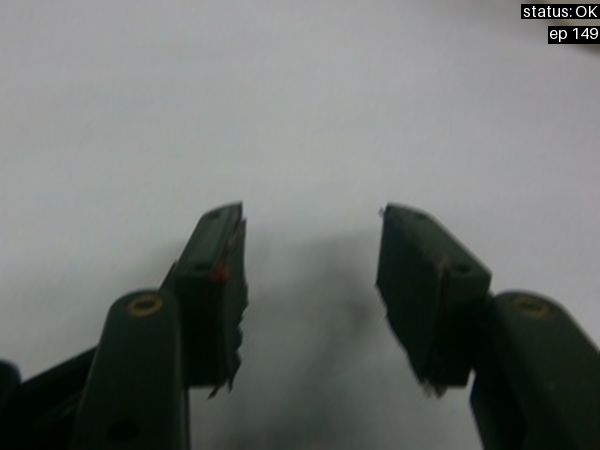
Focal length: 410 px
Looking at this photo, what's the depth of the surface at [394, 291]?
9.4cm
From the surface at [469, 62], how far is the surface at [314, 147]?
8.8cm
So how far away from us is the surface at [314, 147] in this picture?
15.3cm
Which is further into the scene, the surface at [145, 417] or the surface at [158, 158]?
The surface at [158, 158]
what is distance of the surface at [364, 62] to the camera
18.1cm
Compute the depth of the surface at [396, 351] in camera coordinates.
11.2cm
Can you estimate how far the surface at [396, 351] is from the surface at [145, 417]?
8.0cm
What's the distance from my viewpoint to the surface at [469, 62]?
18.4cm
